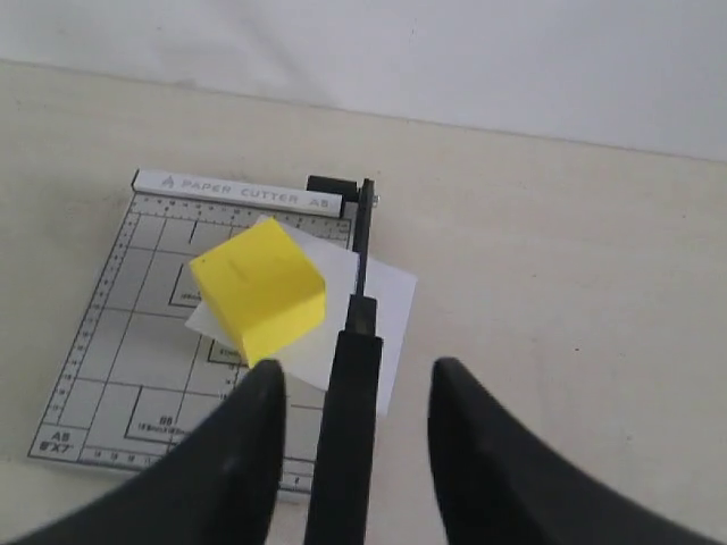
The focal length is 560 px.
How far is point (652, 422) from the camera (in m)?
0.398
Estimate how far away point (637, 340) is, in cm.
43.1
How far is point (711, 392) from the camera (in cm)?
41.2
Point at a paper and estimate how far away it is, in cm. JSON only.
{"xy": [307, 358], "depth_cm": 37.2}
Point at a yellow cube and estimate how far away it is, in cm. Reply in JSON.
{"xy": [264, 290], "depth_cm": 33.0}
